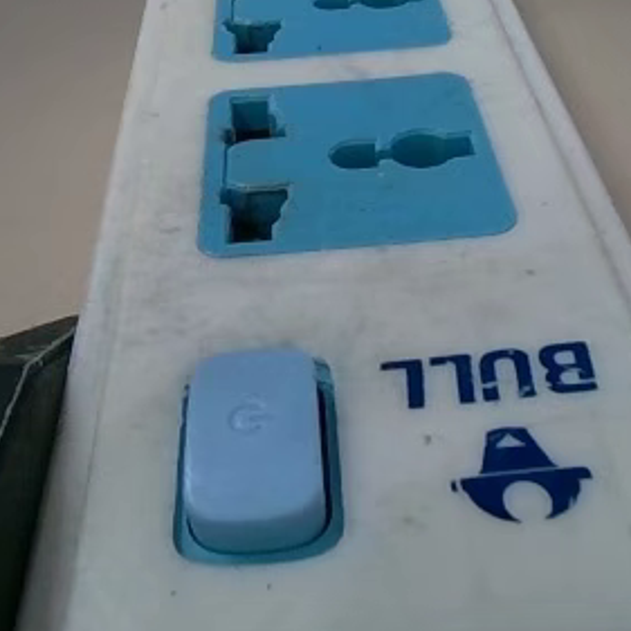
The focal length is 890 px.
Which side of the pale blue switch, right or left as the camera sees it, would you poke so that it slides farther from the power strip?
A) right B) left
A
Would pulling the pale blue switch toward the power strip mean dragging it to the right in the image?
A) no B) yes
B
